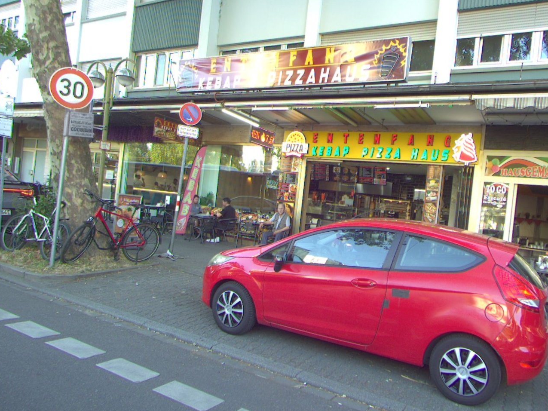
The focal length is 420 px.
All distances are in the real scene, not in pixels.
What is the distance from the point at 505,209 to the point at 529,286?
18.5 ft

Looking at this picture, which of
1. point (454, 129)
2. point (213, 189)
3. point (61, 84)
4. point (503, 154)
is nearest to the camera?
point (61, 84)

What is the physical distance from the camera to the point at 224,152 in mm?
13489

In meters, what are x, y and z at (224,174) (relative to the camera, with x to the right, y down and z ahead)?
(-1.55, -0.94, 13.54)

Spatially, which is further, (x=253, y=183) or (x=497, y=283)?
(x=253, y=183)

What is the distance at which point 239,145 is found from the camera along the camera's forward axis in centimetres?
1244

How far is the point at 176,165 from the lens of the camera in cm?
2253

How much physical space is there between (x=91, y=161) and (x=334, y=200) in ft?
36.4

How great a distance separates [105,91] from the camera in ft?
42.2

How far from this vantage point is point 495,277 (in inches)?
140

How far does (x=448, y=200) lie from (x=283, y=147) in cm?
683

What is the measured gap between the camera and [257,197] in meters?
15.0

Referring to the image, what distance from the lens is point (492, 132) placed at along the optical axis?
28.2 feet

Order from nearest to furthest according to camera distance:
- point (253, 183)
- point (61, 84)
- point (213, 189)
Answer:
1. point (61, 84)
2. point (213, 189)
3. point (253, 183)

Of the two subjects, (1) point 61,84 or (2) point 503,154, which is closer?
(1) point 61,84

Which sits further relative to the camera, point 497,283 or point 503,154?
point 503,154

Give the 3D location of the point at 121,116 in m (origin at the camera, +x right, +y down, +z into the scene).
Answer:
(-4.74, -2.67, 13.75)

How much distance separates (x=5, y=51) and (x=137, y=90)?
7.24 meters

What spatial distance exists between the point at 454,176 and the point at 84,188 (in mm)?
11911

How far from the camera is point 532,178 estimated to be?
8152 millimetres

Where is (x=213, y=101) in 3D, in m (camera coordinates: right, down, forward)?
(-1.45, -2.42, 10.46)

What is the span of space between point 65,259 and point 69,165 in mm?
1454

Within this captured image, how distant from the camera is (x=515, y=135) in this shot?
838 cm
